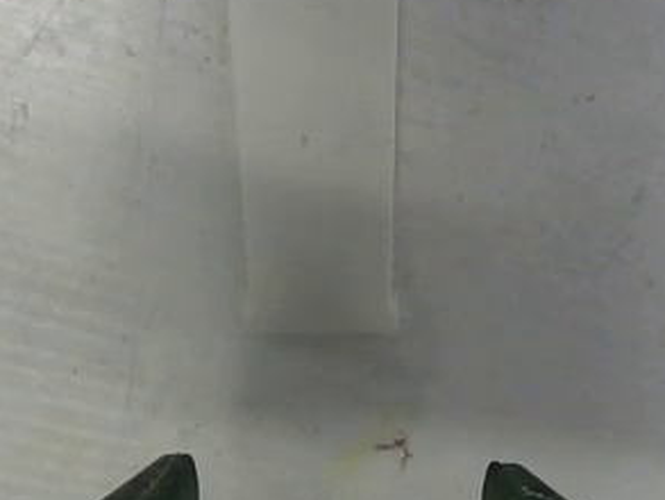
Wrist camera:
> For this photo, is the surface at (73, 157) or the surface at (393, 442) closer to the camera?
the surface at (73, 157)
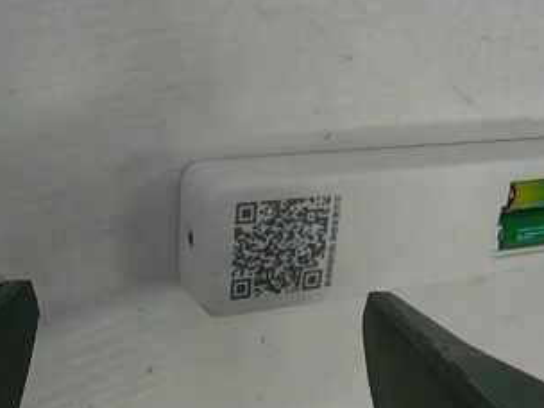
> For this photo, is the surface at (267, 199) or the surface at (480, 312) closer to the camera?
the surface at (267, 199)
